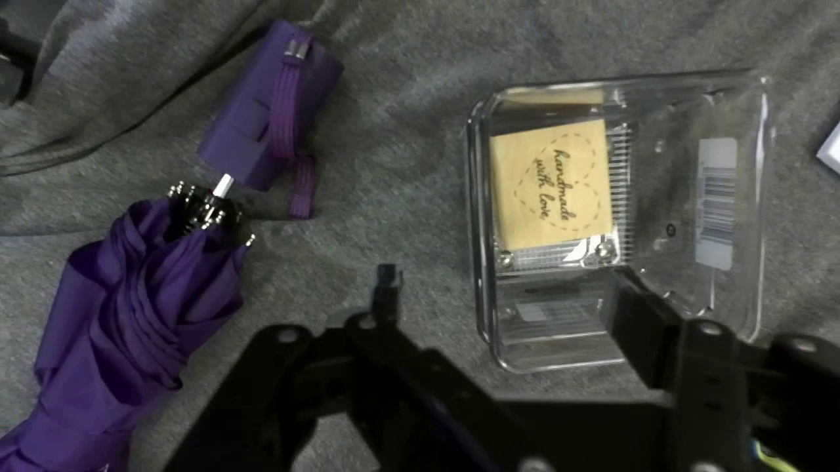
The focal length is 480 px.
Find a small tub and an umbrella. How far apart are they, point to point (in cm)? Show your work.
Small tub: pixel (623, 199), depth ≈ 27.0 cm
Umbrella: pixel (138, 308), depth ≈ 21.2 cm
Offset across the image ≈ 24.4 cm
Depth offset = 27.0 − 21.2 = 5.8 cm
Straight-line distance = √(offset across the image² + depth offset²) = √(24.4² + 5.8²) = 25.1 cm
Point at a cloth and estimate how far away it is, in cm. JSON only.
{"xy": [401, 210], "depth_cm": 27.0}
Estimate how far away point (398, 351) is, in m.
0.104
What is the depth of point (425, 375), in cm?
9.2
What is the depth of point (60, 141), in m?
0.238
